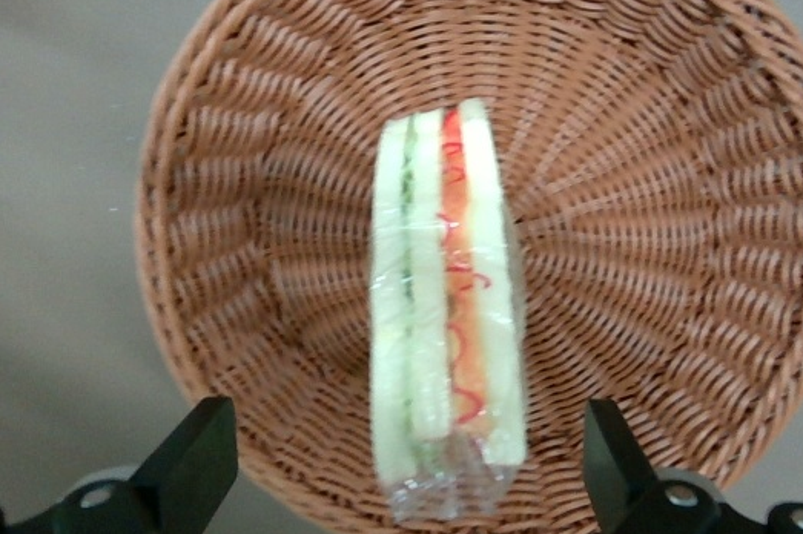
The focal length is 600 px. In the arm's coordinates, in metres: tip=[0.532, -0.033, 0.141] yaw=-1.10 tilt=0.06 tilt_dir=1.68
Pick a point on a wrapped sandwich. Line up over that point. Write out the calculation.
Wrapped sandwich: at (442, 304)
Going straight down, the gripper lands at: (425, 369)
Error right in the picture ~ 0.005 m
Error up in the picture ~ 0.017 m
Picture right, in the arm's axes = (cos(yaw), sin(yaw)) = (cos(-1.10), sin(-1.10)) = (0.454, -0.891)
Picture up, in the arm's axes = (-sin(yaw), cos(yaw)) = (0.891, 0.454)
Move = error right * picture right + error up * picture up = 0.005 * (0.454, -0.891) + 0.017 * (0.891, 0.454) = (0.017, 0.003) m
Goal = tip + move = (0.532, -0.033) + (0.017, 0.003) = (0.549, -0.030) m
Length of the move = sqrt(0.017**2 + 0.003**2) = 0.017 m
Lined up already (within 0.02 m)? 0.017 < 0.02, so yes
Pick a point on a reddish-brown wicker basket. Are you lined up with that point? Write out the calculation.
Reddish-brown wicker basket: at (685, 149)
Going straight down, the gripper lands at: (425, 369)
Error right in the picture ~ 0.110 m
Error up in the picture ~ 0.066 m
Picture right, in the arm's axes = (cos(yaw), sin(yaw)) = (cos(-1.10), sin(-1.10)) = (0.454, -0.891)
Picture up, in the arm's axes = (-sin(yaw), cos(yaw)) = (0.891, 0.454)
Move = error right * picture right + error up * picture up = 0.110 * (0.454, -0.891) + 0.066 * (0.891, 0.454) = (0.109, -0.068) m
Goal = tip + move = (0.532, -0.033) + (0.109, -0.068) = (0.641, -0.101) m
Length of the move = sqrt(0.109**2 + (-0.068)**2) = 0.128 m
Lined up (within 0.02 m)? 0.128 >= 0.02, so no
